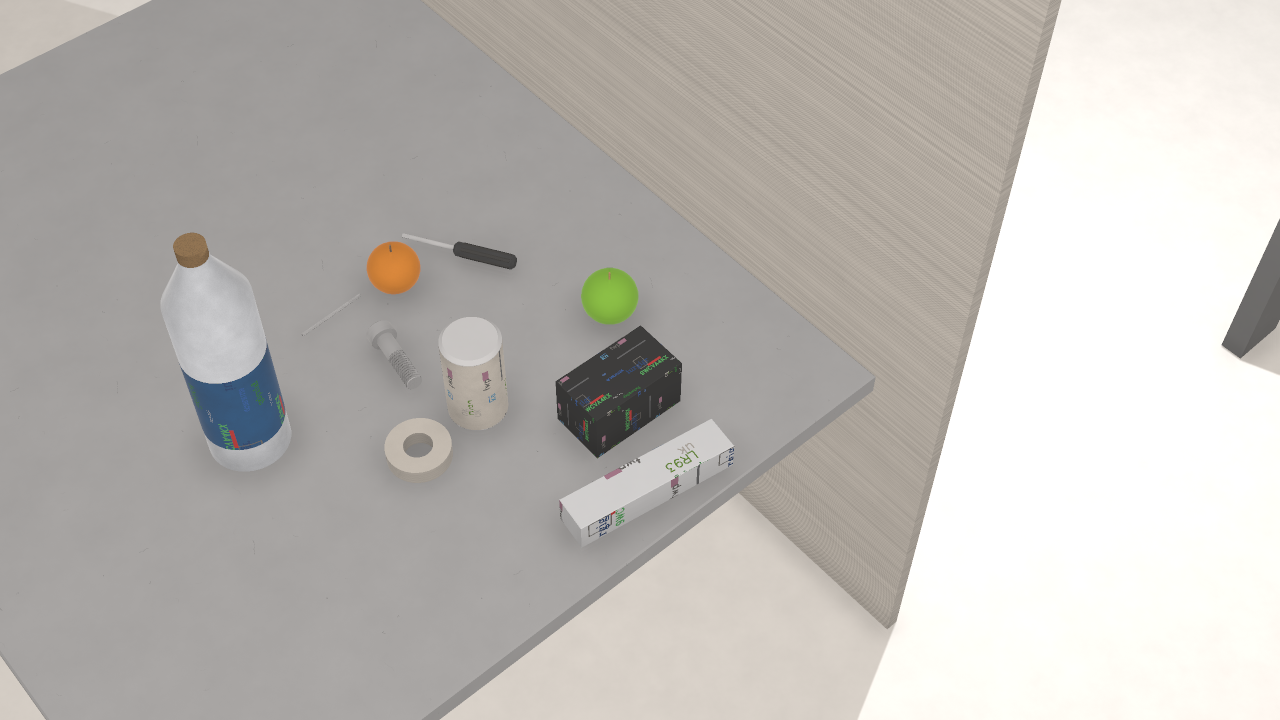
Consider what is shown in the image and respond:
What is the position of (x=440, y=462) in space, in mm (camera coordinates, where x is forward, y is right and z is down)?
(1727, -210, 108)

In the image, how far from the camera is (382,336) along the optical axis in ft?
5.98

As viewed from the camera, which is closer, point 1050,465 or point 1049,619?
point 1049,619

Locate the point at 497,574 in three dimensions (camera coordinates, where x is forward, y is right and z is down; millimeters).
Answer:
(1666, -145, 218)

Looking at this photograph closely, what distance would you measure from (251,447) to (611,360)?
38.7 centimetres

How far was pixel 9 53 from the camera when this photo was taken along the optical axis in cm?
323.4

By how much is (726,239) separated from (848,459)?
352 mm

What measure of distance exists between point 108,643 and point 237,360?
0.31m

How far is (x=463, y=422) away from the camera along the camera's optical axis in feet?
5.79

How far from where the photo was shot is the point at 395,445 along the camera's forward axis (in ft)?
5.71

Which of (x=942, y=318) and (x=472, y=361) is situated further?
(x=942, y=318)

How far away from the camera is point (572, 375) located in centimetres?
173.5

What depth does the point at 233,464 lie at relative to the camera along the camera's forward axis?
68.19 inches

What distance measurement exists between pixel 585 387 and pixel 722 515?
2.976 feet

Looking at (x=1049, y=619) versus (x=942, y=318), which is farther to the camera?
(x=1049, y=619)

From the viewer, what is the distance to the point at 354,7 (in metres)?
2.20

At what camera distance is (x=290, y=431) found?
69.54 inches
